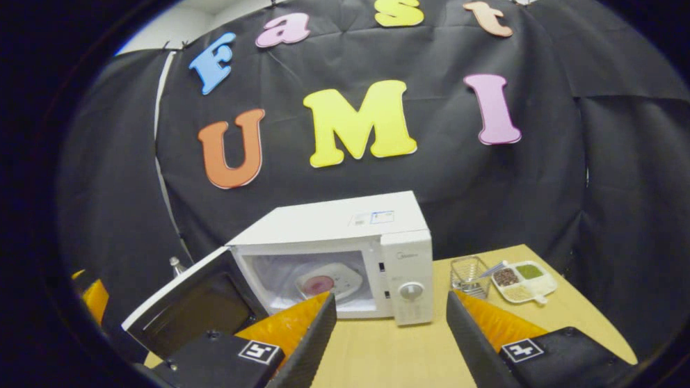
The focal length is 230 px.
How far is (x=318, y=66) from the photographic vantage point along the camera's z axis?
68.1 cm

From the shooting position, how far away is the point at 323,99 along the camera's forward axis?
710 millimetres

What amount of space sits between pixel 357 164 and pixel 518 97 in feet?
2.202

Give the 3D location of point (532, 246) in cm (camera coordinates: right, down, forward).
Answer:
(75.7, 23.3, 64.4)

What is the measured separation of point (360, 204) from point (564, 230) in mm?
902

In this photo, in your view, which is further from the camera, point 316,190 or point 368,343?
point 316,190

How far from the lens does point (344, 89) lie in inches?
27.43

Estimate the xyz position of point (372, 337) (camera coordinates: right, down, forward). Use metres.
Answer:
(0.043, 0.335, 0.368)

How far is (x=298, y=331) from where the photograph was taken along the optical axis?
92mm

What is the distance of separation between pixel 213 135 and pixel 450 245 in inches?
41.01

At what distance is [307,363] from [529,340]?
10.2 centimetres

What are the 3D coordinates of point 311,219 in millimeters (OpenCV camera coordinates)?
(-78, 66, 516)

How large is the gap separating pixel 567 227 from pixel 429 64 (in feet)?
3.138

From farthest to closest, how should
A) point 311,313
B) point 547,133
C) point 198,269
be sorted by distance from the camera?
point 547,133 > point 198,269 > point 311,313

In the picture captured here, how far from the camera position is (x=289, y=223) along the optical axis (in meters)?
0.516

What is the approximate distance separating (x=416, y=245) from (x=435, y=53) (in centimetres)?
76.7

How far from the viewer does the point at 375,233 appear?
1.180 ft

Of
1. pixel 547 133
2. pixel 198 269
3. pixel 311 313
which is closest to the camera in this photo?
pixel 311 313

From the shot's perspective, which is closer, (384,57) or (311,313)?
(311,313)

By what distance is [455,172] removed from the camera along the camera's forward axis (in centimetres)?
66.9

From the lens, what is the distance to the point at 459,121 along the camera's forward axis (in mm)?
635

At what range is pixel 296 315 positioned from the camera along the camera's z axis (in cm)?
11.0

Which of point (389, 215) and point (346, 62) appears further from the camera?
point (346, 62)
